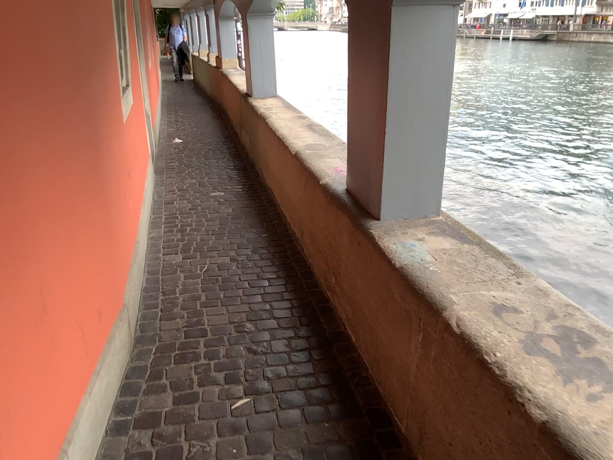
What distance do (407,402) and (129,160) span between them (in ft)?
6.46

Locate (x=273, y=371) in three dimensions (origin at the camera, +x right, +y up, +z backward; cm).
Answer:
(-12, -59, -215)

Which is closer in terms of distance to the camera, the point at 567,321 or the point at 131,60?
the point at 567,321

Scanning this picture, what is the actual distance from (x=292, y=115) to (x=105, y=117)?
8.57ft

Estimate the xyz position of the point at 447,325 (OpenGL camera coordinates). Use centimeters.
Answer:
(41, -27, -144)

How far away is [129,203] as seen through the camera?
8.87ft

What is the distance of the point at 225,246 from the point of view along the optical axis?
11.1ft

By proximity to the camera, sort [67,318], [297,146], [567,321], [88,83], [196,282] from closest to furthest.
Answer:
[567,321] → [67,318] → [88,83] → [196,282] → [297,146]

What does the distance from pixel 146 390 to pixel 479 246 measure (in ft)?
4.64

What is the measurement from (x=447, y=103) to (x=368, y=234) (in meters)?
0.62

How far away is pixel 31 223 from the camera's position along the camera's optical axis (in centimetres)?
131

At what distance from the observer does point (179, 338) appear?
2.37 meters

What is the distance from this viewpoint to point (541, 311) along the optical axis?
1485mm

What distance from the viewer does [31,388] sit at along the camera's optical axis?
1309 millimetres

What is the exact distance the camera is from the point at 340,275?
2.48 m

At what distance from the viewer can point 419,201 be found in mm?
2158

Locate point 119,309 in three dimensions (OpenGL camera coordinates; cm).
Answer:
(-77, -33, -215)

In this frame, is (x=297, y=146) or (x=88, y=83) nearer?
(x=88, y=83)

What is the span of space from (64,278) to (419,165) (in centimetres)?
139

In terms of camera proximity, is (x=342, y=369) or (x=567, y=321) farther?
(x=342, y=369)

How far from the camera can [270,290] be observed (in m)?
2.82

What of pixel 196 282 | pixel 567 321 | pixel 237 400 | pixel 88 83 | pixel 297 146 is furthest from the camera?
pixel 297 146

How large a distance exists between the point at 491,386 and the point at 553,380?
0.46ft
